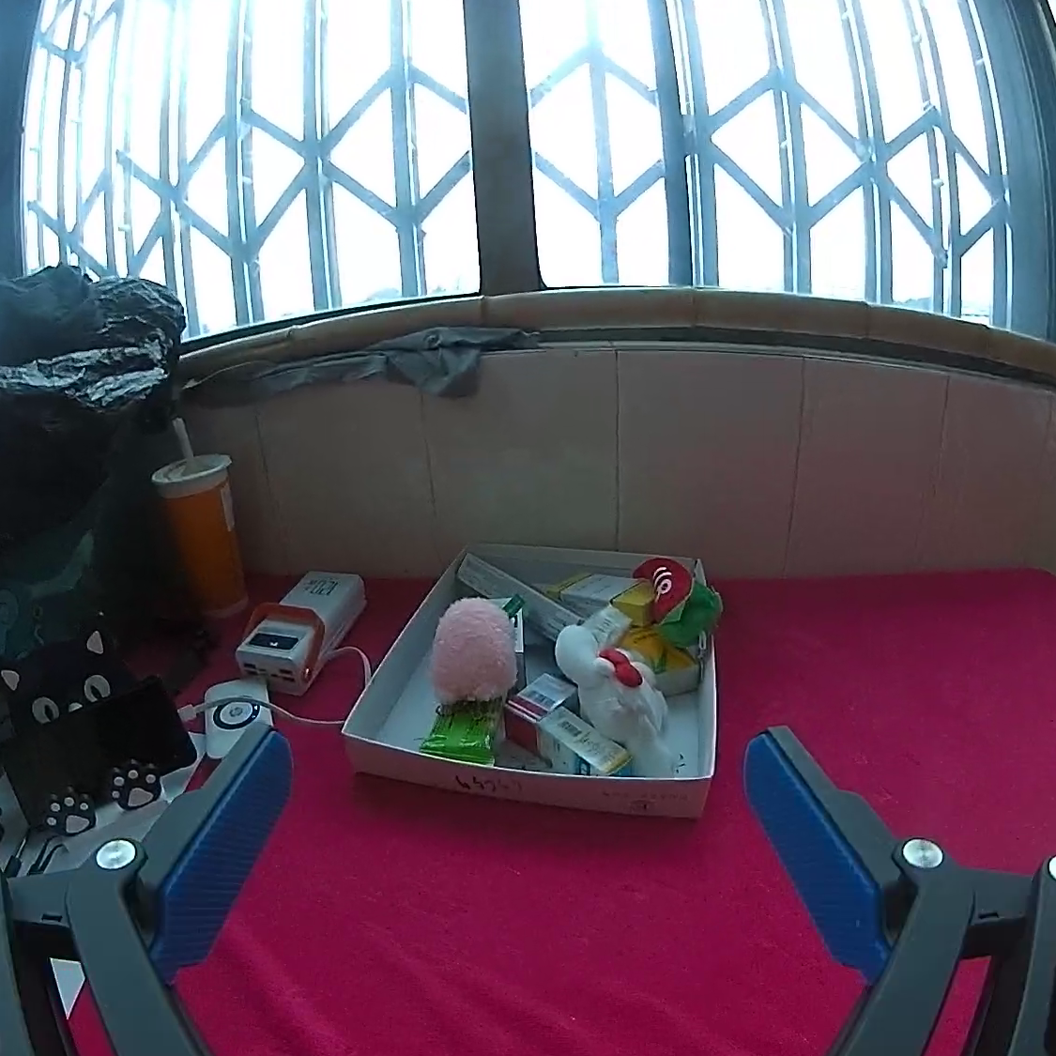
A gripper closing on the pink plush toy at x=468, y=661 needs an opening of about 2.2 in.
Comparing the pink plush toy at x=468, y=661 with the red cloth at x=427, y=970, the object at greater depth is the pink plush toy.
